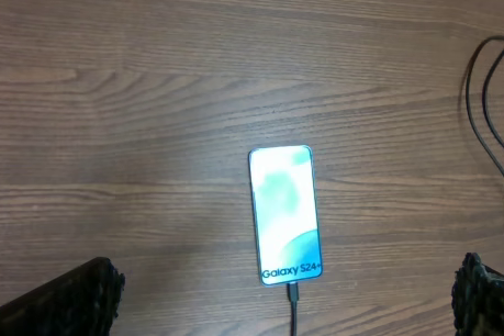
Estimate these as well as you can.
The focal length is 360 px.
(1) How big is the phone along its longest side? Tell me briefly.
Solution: About 15.7 centimeters.
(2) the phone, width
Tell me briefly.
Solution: About 7.2 centimeters across.
